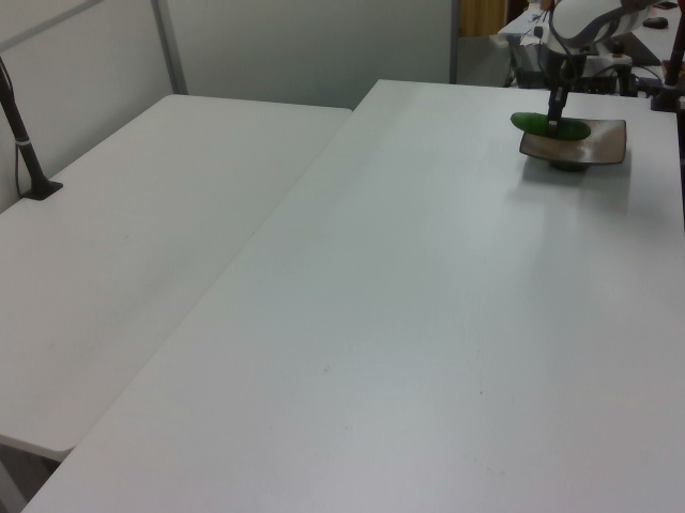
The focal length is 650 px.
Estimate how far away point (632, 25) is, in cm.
115.8
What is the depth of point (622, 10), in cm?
105.1
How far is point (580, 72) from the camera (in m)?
1.305
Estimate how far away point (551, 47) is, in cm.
128.6
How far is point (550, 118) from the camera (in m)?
1.352
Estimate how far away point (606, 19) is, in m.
1.078
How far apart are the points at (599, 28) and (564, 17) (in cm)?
6.3
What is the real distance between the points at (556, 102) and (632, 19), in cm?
21.1
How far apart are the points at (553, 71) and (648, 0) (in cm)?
30.0
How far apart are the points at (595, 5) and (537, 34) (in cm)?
25.1
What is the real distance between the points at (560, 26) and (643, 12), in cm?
15.5
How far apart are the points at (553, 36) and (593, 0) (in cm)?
18.9
